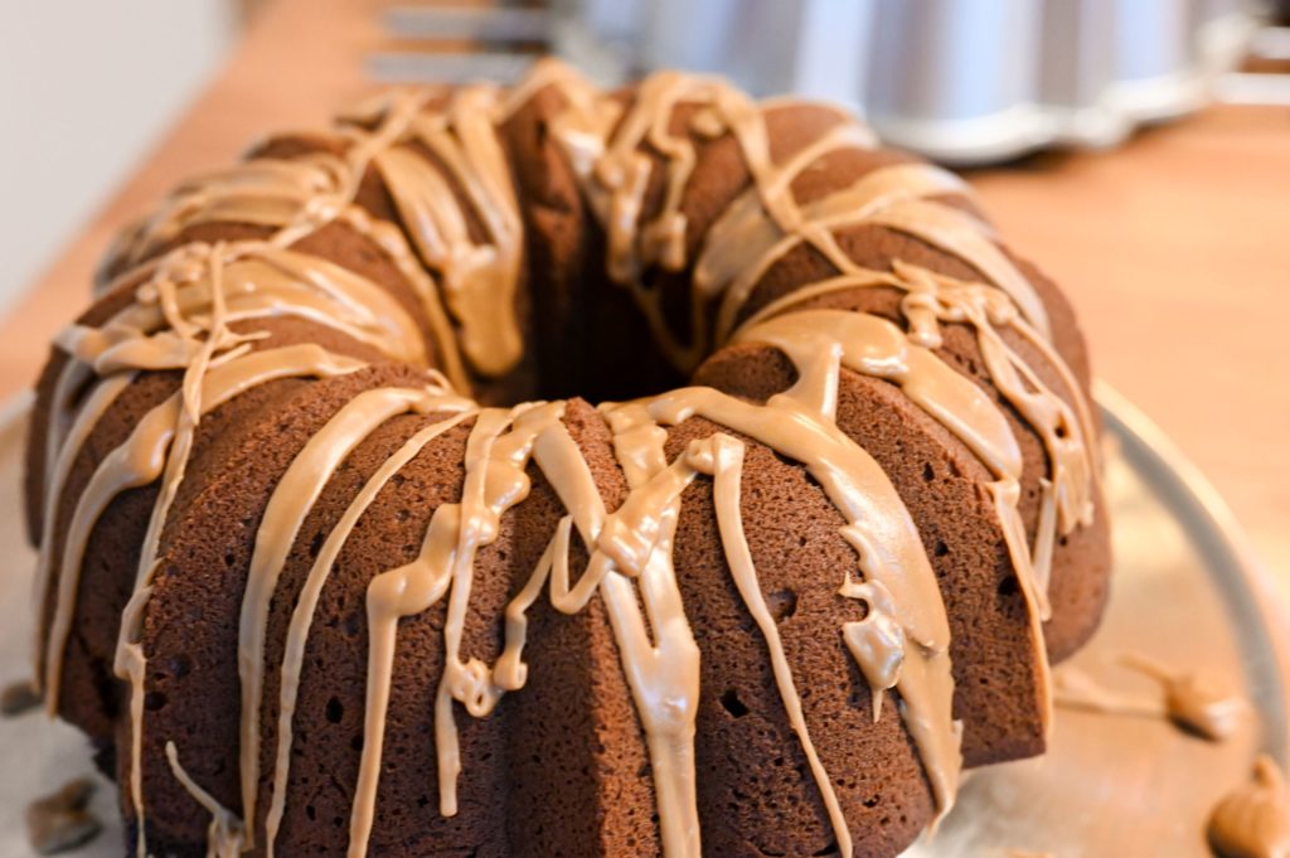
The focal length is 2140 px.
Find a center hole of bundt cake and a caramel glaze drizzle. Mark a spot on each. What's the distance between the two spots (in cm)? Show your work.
Center hole of bundt cake: at (602, 347), depth ~ 52.8 cm
Caramel glaze drizzle: at (1173, 699), depth ~ 48.1 cm
Offset in the image plane ~ 15.3 cm
Depth offset = 52.8 - 48.1 = 4.7 cm
Straight-line distance = sqrt(offset in the image plane**2 + depth offset**2) = sqrt(15.3**2 + 4.7**2) = 16.0 cm
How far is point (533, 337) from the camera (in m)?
0.53
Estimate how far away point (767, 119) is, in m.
0.51
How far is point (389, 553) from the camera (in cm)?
40.5
